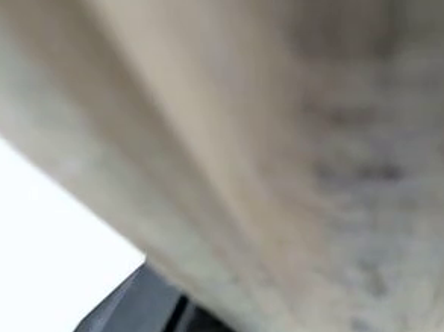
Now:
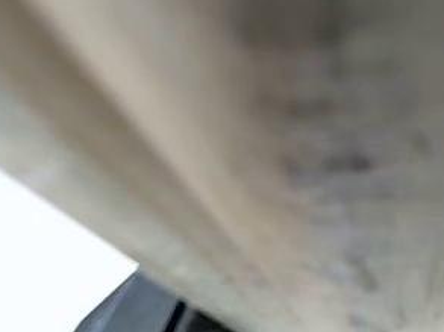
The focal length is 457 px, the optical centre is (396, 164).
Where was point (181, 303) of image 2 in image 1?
on the gripper
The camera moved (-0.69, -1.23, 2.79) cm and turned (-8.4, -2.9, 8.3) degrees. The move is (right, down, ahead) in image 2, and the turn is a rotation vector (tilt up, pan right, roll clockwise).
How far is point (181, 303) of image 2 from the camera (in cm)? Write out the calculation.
Same point in image 1: it moves with the camera, so can't triangulate
Depth ~ 6.2 cm
